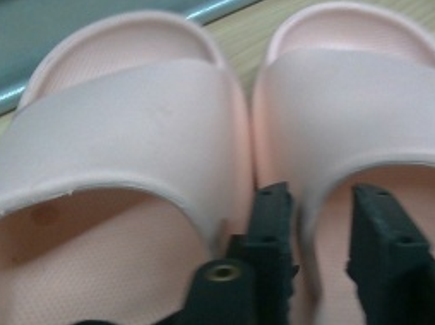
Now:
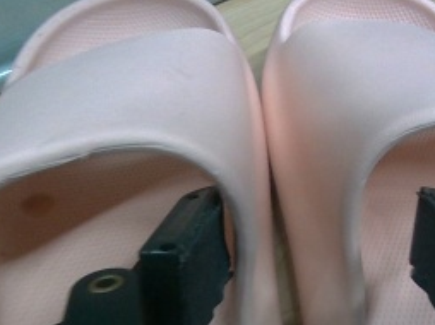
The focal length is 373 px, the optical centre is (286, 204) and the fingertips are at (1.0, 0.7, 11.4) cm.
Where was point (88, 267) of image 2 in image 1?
[87, 272]
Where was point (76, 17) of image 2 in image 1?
[82, 43]
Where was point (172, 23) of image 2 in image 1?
[167, 48]
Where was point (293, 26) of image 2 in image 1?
[280, 50]
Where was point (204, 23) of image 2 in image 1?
[196, 47]
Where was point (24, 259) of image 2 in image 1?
[32, 264]
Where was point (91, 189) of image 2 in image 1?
[91, 203]
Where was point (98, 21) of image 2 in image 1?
[101, 46]
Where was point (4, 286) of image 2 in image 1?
[14, 288]
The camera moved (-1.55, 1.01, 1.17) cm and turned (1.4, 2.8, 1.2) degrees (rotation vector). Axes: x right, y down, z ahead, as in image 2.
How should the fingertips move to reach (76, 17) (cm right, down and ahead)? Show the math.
Same point in image 1: (82, 43)
Lens distortion: small
Without the rotation = (82, 43) rotated by (-1.4, -2.8, -1.2) degrees = (57, 54)
Disparity in y = 54 - 17 = 37 px
Pixels from centre = 54 - 204 = -150 px
Depth = (focal length × move down - pixels from centre × move ahead) / disparity = (373 × 1.01 - (-150) × 1.17) / 37 = (376.73 - (-175.5)) / 37 = 552.23 / 37 = 14.9 cm
Right of the camera = (x - centre x) × depth / focal length = (76 - 286) × 14.9 / 373 = -8.4 cm
Down from the camera = (y - centre y) × depth / focal length = (17 - 204) × 14.9 / 373 = -7.5 cm
From the fingertips = (right, down, depth) - fingertips = (-8.4, -7.5, 14.9) - (1.0, 0.7, 11.4) = (-9.4, -8.2, 3.5) cm
Between the fingers? no
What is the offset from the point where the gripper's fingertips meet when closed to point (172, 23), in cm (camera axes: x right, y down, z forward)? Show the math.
Same point in image 1: (167, 48)
Lens distortion: small
Without the rotation = (167, 48) rotated by (-1.4, -2.8, -1.2) degrees = (145, 59)
Disparity in y = 59 - 23 = 36 px
Pixels from centre = 59 - 204 = -145 px
Depth = (focal length × move down - pixels from centre × move ahead) / disparity = (373 × 1.01 - (-145) × 1.17) / 36 = (376.73 - (-169.65)) / 36 = 546.38 / 36 = 15.2 cm
Right of the camera = (x - centre x) × depth / focal length = (172 - 286) × 15.2 / 373 = -4.6 cm
Down from the camera = (y - centre y) × depth / focal length = (23 - 204) × 15.2 / 373 = -7.4 cm
From the fingertips = (right, down, depth) - fingertips = (-4.6, -7.4, 15.2) - (1.0, 0.7, 11.4) = (-5.6, -8.1, 3.8) cm
Between the fingers? no
